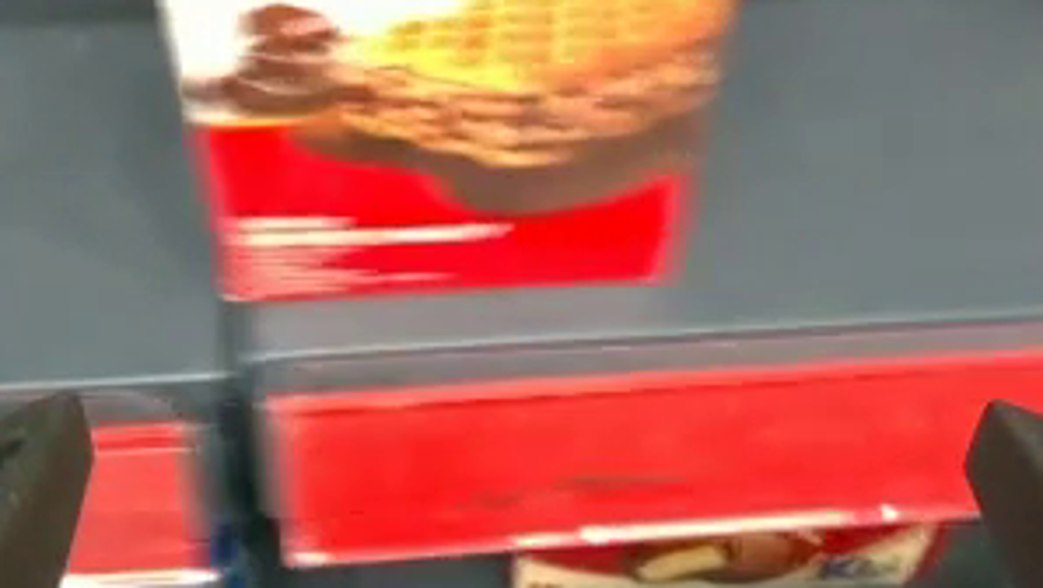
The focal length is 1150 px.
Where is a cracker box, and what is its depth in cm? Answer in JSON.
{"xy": [449, 1], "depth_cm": 19.5}
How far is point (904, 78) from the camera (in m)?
0.301
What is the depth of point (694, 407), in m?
0.246
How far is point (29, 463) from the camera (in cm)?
10.4
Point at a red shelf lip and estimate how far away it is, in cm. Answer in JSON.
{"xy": [456, 467], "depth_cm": 24.7}
